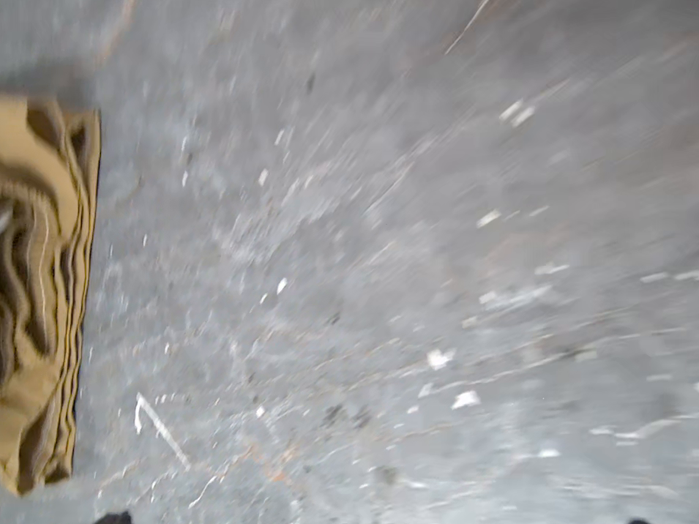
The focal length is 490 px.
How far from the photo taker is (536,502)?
24.0cm

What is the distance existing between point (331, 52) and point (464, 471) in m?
0.245

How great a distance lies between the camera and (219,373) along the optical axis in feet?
1.137

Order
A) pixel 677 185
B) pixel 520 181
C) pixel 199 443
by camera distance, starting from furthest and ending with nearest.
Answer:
pixel 199 443
pixel 520 181
pixel 677 185

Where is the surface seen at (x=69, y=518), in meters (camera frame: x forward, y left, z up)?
(0.423, 0.229, -0.198)

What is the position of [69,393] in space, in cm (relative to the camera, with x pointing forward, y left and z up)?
(42.1, 22.9, -10.1)

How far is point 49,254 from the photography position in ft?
1.406

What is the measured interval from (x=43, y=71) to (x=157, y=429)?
32.3 centimetres

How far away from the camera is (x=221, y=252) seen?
1.148ft

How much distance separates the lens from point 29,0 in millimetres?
480

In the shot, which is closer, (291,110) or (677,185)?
(677,185)

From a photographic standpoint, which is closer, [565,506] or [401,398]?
[565,506]

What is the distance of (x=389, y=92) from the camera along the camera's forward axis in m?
0.289

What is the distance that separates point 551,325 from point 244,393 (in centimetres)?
20.2

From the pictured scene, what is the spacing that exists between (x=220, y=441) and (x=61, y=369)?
0.171 metres

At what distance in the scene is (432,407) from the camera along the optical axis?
26.8 cm

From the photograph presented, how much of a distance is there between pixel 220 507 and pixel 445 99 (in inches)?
11.29

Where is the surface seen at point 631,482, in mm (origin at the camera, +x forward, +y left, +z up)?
(219, -130, -95)

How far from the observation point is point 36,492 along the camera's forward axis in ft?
1.468

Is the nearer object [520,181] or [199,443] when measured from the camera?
[520,181]

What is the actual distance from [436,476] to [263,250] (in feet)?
0.556

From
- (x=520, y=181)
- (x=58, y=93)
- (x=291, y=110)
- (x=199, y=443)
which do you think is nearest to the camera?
(x=520, y=181)

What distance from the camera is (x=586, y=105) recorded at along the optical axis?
235mm
